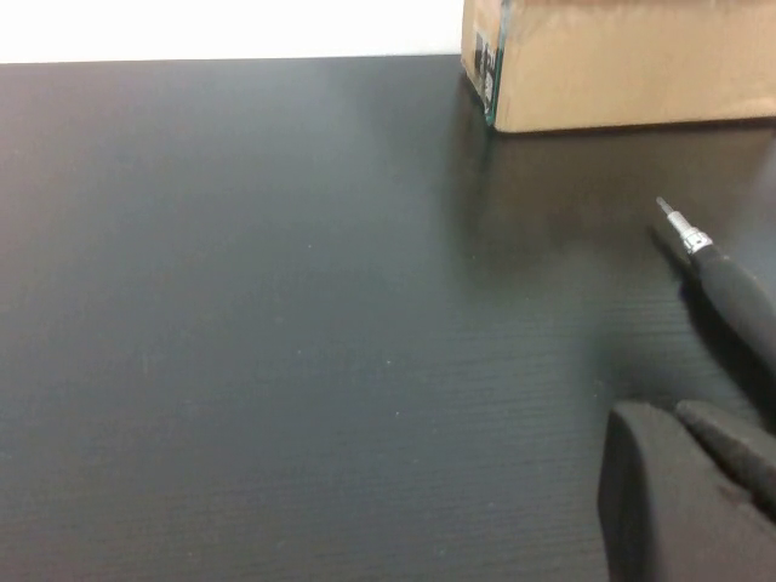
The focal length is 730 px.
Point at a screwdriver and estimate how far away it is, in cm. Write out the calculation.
Location: (734, 291)
Opposite edges: (707, 295), (741, 267)
Span in the image = √((741 - 707)² + (295 - 267)²) = 44 px
Physical span ≈ 1.9 cm
Depth = focal length × physical span / span in the image = 730 × 1.9 / 44 = 31.5 cm
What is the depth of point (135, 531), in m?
0.25
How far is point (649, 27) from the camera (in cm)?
43.3
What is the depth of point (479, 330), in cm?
32.7
